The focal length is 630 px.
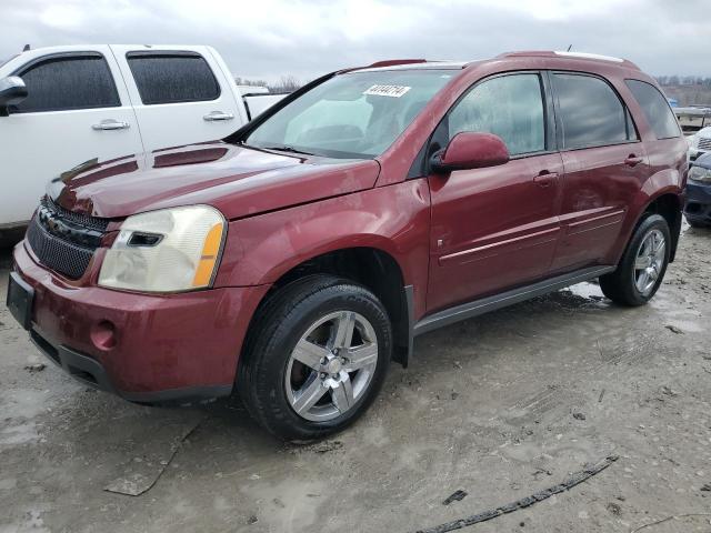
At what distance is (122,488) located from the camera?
255 centimetres

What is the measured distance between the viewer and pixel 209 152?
134 inches

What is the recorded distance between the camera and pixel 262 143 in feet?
12.0

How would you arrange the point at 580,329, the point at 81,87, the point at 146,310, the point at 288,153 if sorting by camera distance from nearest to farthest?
the point at 146,310 → the point at 288,153 → the point at 580,329 → the point at 81,87

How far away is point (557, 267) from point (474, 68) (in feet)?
4.38

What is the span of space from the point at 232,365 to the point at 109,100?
3.88 meters

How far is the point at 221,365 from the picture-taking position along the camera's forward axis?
2.48m

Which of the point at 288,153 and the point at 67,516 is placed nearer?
the point at 67,516

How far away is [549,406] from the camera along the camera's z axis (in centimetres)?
323

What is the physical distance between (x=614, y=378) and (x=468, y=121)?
1.66m

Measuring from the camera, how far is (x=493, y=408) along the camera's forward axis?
3.21m

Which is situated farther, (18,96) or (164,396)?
(18,96)

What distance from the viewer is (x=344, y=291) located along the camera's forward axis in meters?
2.76

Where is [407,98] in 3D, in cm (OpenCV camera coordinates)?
(27, -89, 333)

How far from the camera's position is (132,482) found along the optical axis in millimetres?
2586

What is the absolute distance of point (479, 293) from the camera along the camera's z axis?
11.4ft

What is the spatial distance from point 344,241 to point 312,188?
265mm

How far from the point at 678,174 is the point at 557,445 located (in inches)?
104

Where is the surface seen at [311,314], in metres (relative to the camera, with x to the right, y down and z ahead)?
(-0.18, 0.20, 2.64)

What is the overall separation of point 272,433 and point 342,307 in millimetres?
623

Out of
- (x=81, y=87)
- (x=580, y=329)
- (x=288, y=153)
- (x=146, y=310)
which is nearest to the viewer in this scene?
(x=146, y=310)

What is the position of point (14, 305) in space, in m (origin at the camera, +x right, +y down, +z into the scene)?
(-1.51, 0.17, 2.80)
